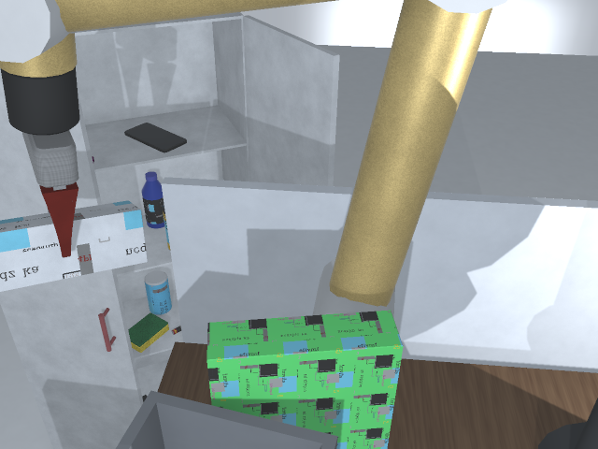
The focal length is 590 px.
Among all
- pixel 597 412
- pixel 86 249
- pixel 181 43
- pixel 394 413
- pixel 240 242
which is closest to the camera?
pixel 597 412

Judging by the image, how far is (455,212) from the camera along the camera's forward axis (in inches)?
34.33

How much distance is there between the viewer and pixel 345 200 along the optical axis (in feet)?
2.877

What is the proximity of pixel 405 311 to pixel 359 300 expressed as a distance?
1.039ft

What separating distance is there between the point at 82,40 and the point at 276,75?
19.35 inches

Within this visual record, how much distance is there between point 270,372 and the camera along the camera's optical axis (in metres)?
0.607

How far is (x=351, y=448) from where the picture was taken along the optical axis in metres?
0.696

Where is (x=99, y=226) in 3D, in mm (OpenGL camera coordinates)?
(-255, -3, -759)

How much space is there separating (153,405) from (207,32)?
108.4 cm

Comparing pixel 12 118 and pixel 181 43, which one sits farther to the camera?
pixel 181 43

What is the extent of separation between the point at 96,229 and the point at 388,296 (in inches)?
14.79

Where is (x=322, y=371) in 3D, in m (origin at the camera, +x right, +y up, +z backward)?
(0.025, -0.152, -0.615)

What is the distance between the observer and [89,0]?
0.547 meters

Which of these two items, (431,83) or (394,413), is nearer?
(431,83)

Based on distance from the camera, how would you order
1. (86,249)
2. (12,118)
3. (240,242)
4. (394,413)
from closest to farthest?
(12,118) → (86,249) → (394,413) → (240,242)

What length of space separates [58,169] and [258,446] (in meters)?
0.360

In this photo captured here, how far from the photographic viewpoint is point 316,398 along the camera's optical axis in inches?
25.12

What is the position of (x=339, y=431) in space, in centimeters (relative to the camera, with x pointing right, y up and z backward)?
(4.6, -23.5, -67.5)

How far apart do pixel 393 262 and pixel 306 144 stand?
57.6cm

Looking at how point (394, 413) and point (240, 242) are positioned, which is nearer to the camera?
point (394, 413)

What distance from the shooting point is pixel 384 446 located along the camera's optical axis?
2.299 feet

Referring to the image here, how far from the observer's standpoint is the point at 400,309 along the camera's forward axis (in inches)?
38.86

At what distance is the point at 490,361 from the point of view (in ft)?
3.403
